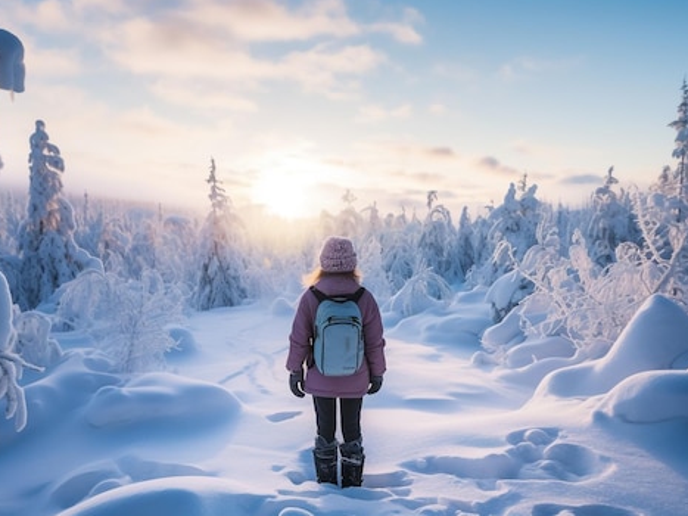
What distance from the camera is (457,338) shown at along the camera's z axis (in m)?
14.0

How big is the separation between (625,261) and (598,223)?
72.7 ft

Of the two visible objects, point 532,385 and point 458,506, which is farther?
point 532,385

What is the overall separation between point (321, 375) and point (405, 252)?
32.3 meters

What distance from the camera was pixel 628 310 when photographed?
7.82 m

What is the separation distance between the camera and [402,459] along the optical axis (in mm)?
4225

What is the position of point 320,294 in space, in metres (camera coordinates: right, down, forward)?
(-0.20, 0.29, 3.70)

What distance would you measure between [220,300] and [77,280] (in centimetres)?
1788

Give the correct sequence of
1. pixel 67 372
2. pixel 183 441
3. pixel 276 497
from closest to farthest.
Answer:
pixel 276 497 < pixel 183 441 < pixel 67 372

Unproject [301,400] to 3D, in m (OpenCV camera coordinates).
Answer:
(-0.67, 2.21, 7.04)

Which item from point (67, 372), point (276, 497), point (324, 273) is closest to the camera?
point (276, 497)

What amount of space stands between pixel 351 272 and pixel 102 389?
3.76m

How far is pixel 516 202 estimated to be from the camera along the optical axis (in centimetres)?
2319

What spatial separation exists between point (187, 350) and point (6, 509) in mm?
8500

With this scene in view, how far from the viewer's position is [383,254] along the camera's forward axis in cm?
3581

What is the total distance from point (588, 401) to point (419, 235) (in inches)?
1416

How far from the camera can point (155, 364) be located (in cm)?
971

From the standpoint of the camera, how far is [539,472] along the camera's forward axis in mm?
3685

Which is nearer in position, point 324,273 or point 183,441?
point 324,273

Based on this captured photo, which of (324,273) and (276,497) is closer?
(276,497)

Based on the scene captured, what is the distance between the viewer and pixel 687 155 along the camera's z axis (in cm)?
2672

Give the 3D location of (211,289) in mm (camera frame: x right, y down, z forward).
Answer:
(-8353, 1984, 28332)

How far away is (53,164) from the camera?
19.6m
